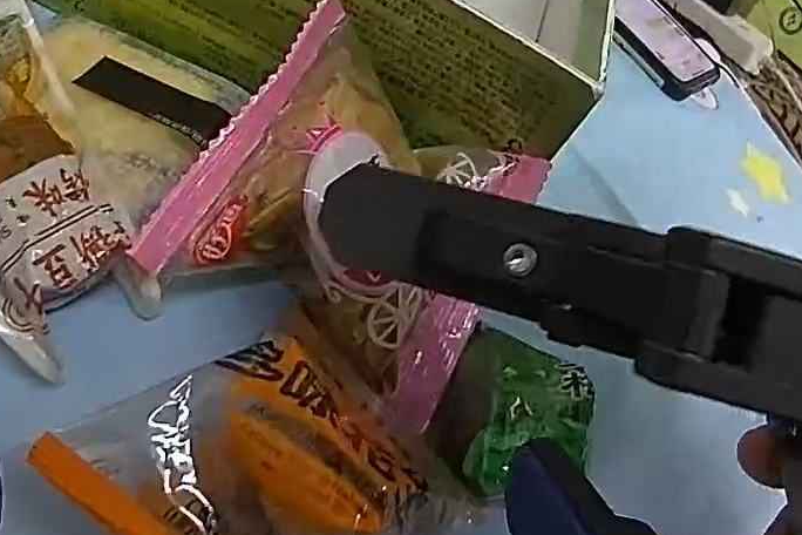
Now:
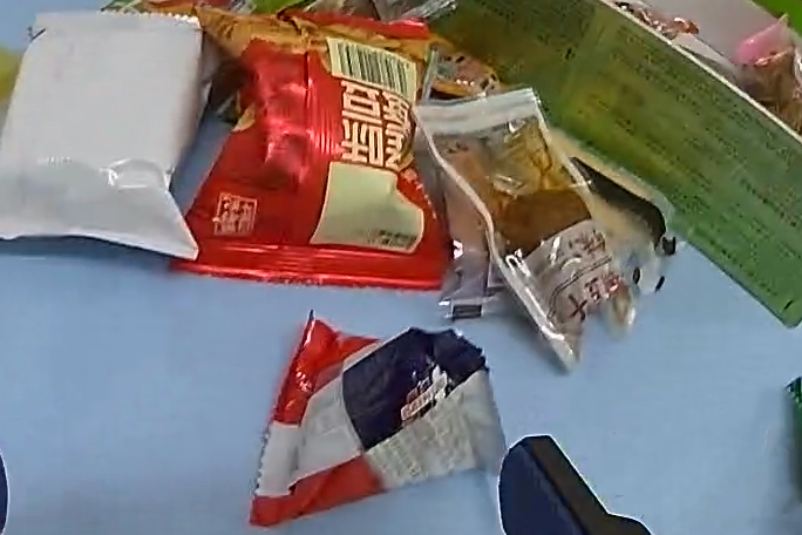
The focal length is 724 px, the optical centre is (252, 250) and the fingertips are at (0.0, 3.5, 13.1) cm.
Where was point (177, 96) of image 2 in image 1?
out of view
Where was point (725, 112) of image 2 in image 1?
out of view
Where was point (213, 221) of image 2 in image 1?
out of view
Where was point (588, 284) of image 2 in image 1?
[42, 259]
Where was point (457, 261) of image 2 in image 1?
out of view
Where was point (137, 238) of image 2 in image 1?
out of view
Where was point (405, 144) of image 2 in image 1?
out of view
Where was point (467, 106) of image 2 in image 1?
out of view
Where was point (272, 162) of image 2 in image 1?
out of view
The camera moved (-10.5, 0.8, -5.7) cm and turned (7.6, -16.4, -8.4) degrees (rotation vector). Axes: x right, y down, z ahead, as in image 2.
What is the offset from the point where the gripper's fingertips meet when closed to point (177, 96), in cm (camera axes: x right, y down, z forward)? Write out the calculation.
In image 1: out of view, so can't triangulate
Estimated depth ~ 22.1 cm
Right of the camera = (x - centre x) * depth / focal length = (177 - 252) * 22.1 / 724 = -2.3 cm
Down from the camera = (y - centre y) * depth / focal length = (96 - 250) * 22.1 / 724 = -4.7 cm
Offset = (right, down, depth) - fingertips = (-2.3, -4.7, 22.1) - (0.0, 3.5, 13.1) = (-2.3, -8.2, 9.0) cm
If I closed now, would that point be between the fingertips? no
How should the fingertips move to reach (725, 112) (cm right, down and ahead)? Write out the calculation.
In image 1: out of view, so can't triangulate
Estimated depth ~ 22.6 cm
Right of the camera ~ 17.7 cm
Down from the camera ~ -5.2 cm
Offset = (right, down, depth) - fingertips = (17.7, -5.2, 22.6) - (0.0, 3.5, 13.1) = (17.7, -8.7, 9.5) cm
If I closed now, would that point be between the fingertips? no
